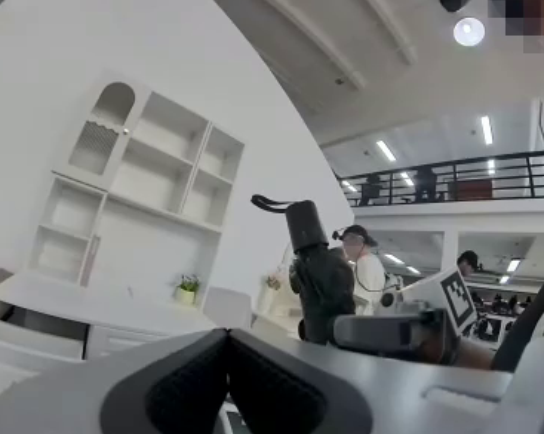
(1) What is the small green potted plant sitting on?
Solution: The white desk
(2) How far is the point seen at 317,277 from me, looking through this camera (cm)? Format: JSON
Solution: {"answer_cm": 19.8}
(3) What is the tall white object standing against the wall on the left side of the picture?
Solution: It is a white shelving cabinet with open compartments.
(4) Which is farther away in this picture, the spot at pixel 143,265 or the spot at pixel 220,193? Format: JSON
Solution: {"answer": "spot at pixel 220,193"}
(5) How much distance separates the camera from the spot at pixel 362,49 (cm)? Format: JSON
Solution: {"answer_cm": 470.5}
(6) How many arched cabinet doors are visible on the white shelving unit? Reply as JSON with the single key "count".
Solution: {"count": 1}
